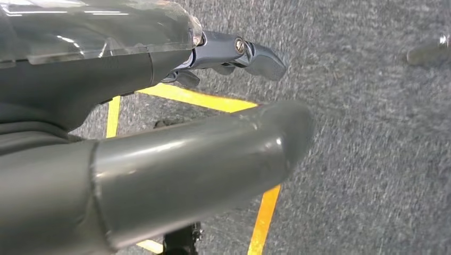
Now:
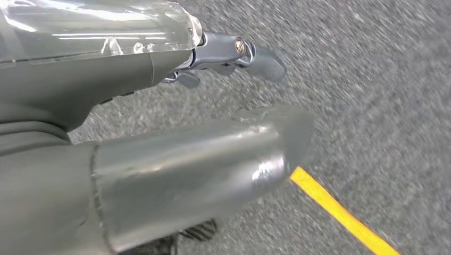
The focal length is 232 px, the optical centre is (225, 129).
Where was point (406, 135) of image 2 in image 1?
[351, 19]
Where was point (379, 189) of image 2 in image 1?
[346, 77]
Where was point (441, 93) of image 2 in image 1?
out of view
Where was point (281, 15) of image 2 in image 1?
out of view
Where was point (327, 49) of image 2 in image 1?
out of view
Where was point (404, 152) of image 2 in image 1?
[355, 35]
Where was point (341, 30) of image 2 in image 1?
out of view
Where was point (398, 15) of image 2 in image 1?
out of view
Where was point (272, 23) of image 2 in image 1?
out of view
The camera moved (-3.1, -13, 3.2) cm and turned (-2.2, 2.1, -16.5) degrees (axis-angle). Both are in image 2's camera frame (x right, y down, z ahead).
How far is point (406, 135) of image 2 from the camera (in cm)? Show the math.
In image 1: (351, 19)
Lens distortion: small
Without the rotation = (351, 19) rotated by (2.2, -2.1, 16.5) degrees = (369, 50)
Disparity in y = 50 - 135 = -85 px
Pixels from centre = 50 - 129 = -79 px
Depth = (focal length · move down - pixels from centre · move ahead) / disparity = (232 · (-13) - (-79) · 3.2) / (-85) = (-3016 - (-252.8)) / (-85) = -2763.2 / (-85) = 32.5 cm
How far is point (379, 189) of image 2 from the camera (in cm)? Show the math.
In image 1: (346, 77)
Lens distortion: small
Without the rotation = (346, 77) rotated by (2.2, -2.1, 16.5) degrees = (347, 104)
Disparity in y = 104 - 189 = -85 px
Pixels from centre = 104 - 129 = -25 px
Depth = (focal length · move down - pixels from centre · move ahead) / disparity = (232 · (-13) - (-25) · 3.2) / (-85) = (-3016 - (-80)) / (-85) = -2936 / (-85) = 34.5 cm
